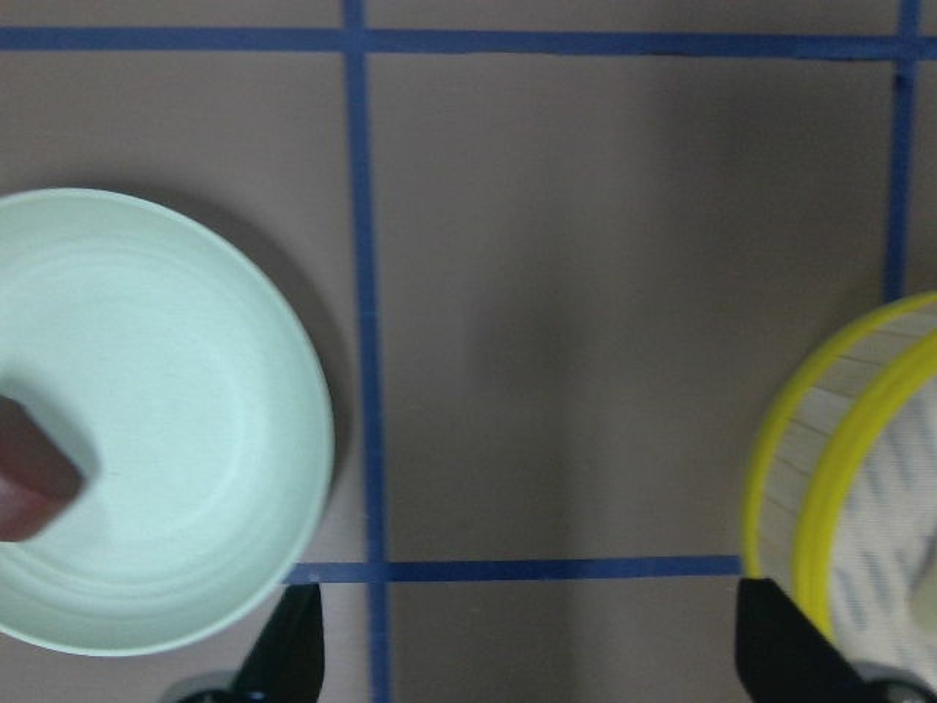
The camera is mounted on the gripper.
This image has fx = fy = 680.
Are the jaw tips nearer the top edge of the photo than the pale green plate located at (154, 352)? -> No
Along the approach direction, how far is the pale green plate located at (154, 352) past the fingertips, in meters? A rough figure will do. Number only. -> 0.15
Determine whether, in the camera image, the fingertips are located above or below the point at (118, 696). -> Above
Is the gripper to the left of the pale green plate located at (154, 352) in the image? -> No
